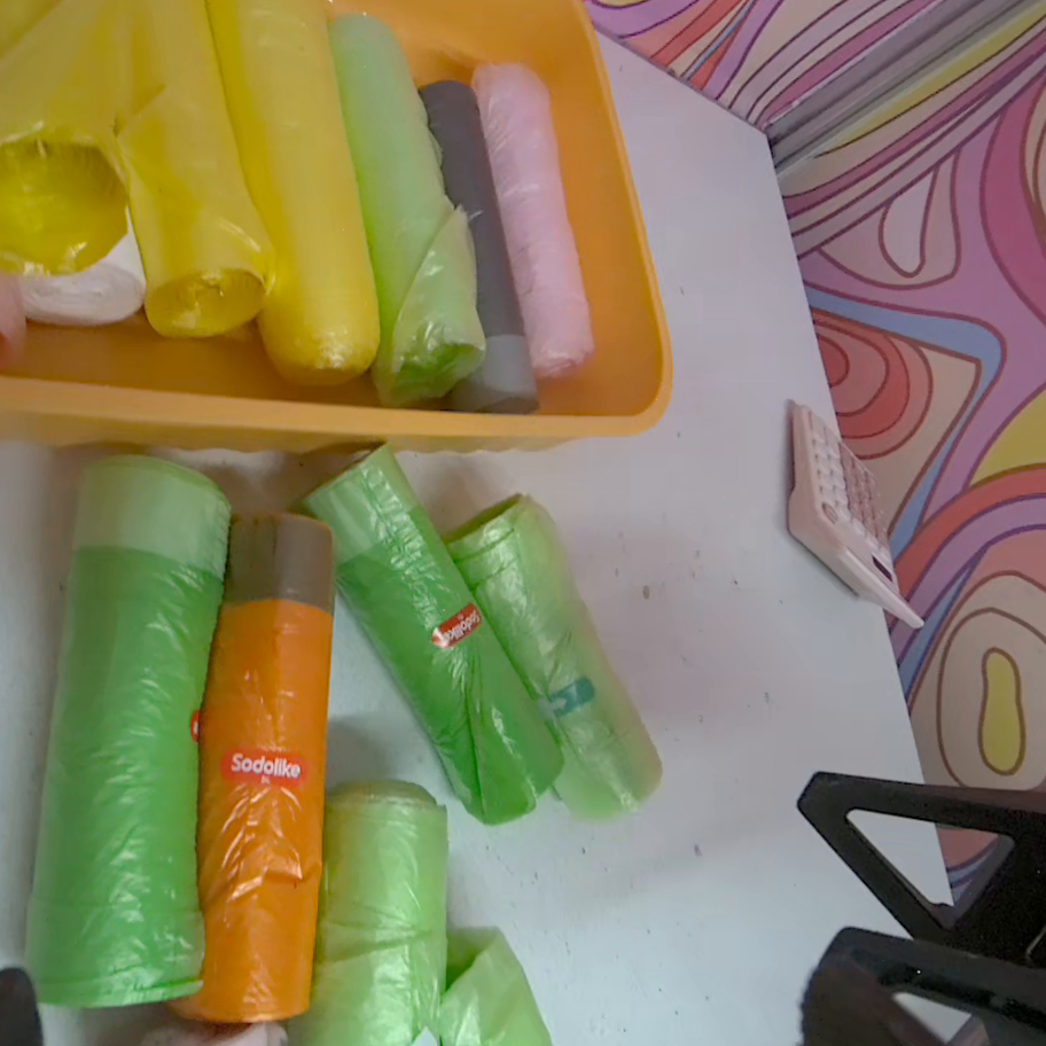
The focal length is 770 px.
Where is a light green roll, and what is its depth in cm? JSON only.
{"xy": [505, 549], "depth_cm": 31.8}
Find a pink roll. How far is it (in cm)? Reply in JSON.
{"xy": [513, 95], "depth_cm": 37.6}
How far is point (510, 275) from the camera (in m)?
0.351
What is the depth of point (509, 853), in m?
0.343
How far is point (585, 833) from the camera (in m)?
0.374
